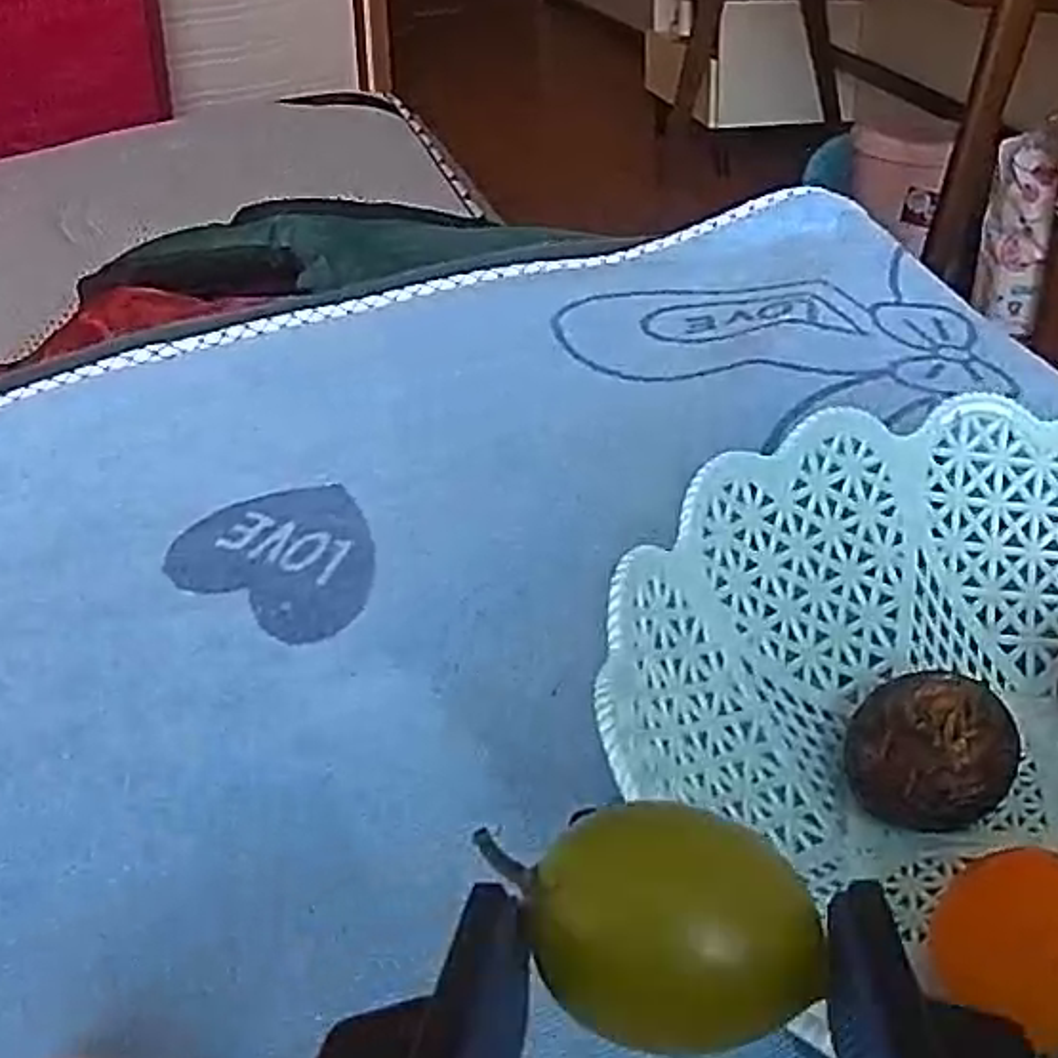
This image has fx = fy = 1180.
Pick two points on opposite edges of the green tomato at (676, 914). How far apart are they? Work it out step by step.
Physical size ≈ 2.6 cm
Edge pixels: (676, 803), (676, 1053)
Size in pixels = 1053 - 803 = 250 px
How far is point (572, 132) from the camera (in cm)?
303.3
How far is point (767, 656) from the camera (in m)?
0.272
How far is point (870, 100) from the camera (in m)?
2.540
